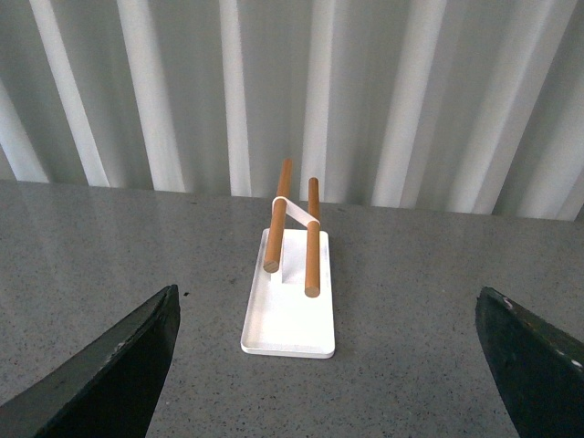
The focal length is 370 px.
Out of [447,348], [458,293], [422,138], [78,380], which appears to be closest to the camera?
[78,380]

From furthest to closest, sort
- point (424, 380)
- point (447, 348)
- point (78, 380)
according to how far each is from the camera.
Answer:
point (447, 348), point (424, 380), point (78, 380)

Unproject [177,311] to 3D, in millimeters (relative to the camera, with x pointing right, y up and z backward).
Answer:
(-31, -24, -100)

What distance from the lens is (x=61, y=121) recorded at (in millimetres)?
696

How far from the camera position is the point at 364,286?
1.701 ft

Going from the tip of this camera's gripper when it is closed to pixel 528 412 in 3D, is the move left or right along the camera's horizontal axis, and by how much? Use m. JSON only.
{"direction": "right", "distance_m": 0.044}

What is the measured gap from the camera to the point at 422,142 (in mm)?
645

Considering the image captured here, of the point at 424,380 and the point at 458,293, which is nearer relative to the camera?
the point at 424,380

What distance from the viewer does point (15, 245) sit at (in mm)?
569

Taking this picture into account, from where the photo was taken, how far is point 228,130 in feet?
2.170

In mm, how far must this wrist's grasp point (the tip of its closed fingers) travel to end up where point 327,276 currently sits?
431

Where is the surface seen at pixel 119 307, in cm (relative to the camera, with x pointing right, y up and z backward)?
(-22.1, -10.7, -46.6)

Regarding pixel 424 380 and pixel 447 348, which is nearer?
pixel 424 380

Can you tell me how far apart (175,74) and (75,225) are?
0.312 m

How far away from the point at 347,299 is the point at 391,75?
1.220ft

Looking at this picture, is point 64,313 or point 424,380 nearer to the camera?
point 424,380

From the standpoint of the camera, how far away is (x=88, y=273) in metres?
0.520

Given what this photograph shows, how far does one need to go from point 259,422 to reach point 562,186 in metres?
0.672

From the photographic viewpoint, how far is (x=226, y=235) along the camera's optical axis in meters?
0.615

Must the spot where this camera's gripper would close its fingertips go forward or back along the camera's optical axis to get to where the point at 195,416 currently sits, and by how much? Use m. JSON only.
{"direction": "forward", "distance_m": 0.247}

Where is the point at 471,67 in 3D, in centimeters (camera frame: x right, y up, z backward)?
(29.4, 25.7, -59.1)

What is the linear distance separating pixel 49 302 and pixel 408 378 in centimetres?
45.2

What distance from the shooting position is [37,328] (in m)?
0.430

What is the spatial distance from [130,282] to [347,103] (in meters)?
0.439

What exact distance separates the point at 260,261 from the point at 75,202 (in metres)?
0.409

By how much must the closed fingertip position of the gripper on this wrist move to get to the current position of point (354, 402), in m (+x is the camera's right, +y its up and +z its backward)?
(0.055, -0.160, -0.266)

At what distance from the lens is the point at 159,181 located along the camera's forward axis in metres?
0.734
